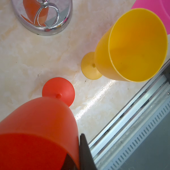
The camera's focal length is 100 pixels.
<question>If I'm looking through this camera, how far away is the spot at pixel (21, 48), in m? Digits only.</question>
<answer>0.229</answer>
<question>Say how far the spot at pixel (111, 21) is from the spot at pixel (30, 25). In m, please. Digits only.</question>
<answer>0.225</answer>
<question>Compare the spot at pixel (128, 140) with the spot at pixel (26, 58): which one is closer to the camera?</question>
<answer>spot at pixel (26, 58)</answer>
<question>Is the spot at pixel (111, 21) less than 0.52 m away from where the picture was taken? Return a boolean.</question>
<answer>true</answer>
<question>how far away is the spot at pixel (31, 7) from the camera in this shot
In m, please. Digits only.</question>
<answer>0.214</answer>
